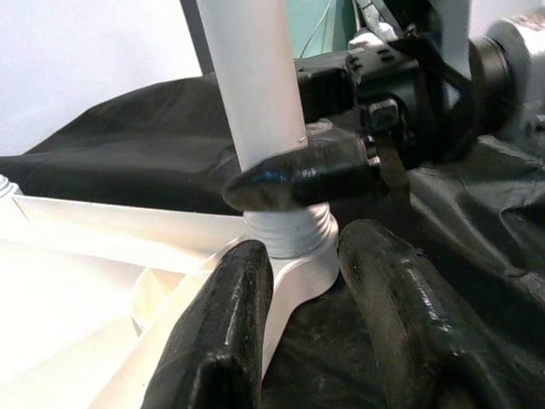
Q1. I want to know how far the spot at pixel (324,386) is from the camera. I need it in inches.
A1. ~6.5 inches

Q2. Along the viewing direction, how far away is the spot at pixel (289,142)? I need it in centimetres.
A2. ~15.5 centimetres

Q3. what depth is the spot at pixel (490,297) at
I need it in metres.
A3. ~0.179 metres

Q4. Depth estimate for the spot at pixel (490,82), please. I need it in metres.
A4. ~0.142 metres

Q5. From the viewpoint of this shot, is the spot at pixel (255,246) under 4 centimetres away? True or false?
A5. false

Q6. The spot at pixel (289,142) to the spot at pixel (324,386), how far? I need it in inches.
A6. ~4.6 inches

